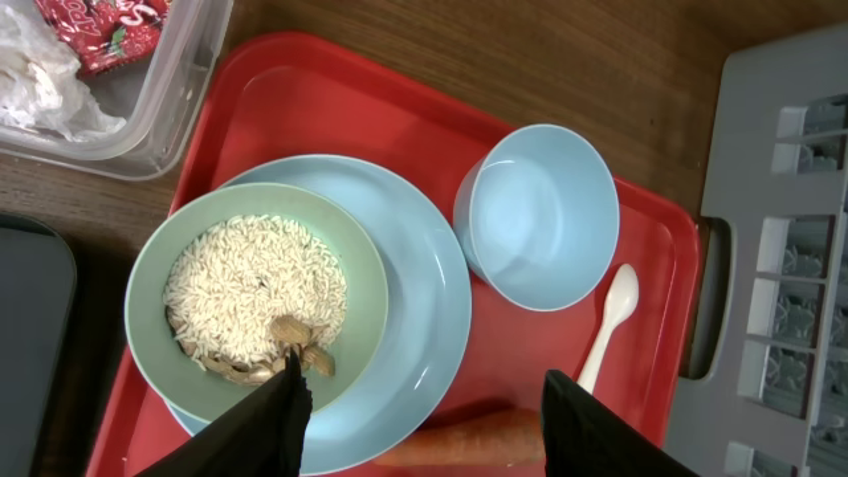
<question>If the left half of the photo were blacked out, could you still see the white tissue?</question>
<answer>no</answer>
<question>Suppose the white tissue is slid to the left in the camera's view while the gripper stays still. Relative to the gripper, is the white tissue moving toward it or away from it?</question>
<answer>away from it</answer>
